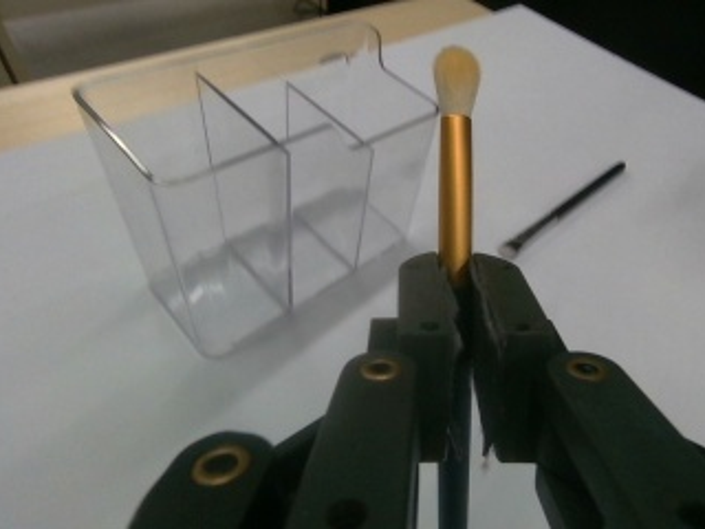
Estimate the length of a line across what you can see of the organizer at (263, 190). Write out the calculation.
Actual span ≈ 10.9 cm
Opposite edges: (234, 49), (328, 284)
Span in pixels = sqrt((328 - 234)^2 + (284 - 49)^2) = 253 px
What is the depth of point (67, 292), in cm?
21.6
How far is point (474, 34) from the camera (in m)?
0.477
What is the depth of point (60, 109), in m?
0.327
